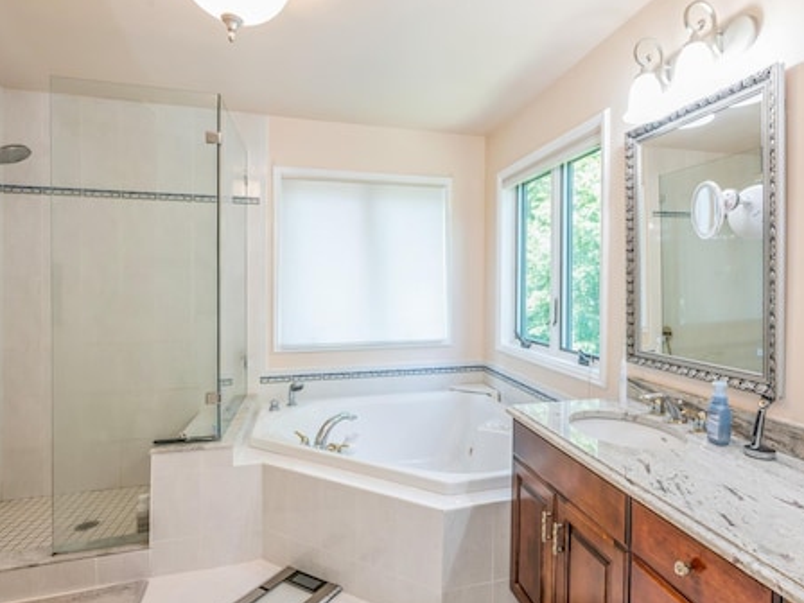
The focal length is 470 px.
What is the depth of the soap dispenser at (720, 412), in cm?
131.3
